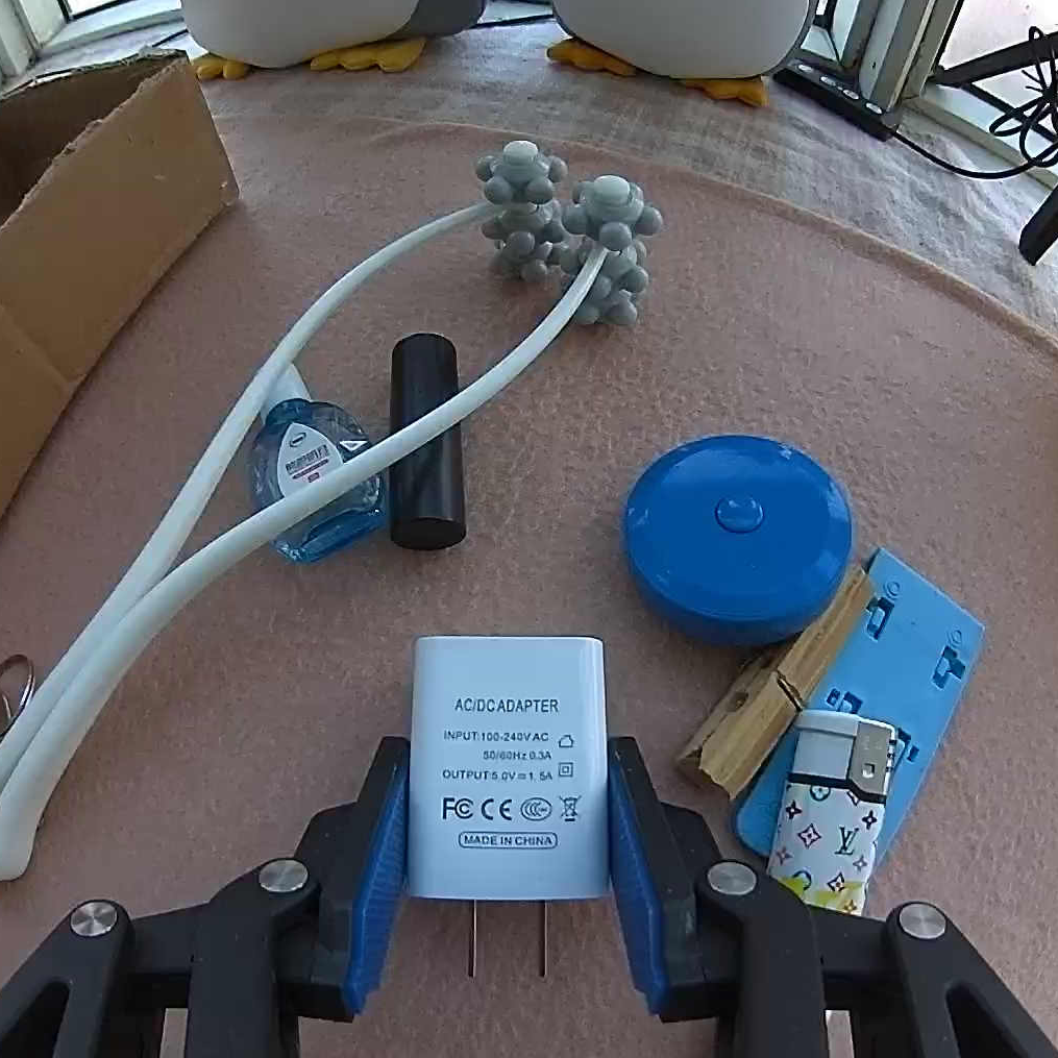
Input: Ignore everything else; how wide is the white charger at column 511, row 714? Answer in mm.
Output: About 33 millimeters
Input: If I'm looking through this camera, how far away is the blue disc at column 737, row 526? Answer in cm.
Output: About 12.5 centimeters
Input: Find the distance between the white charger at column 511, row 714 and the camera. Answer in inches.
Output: About 4.2 inches
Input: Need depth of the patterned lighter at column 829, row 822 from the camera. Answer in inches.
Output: About 4.2 inches
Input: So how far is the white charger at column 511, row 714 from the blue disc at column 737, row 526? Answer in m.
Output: About 0.060 meters
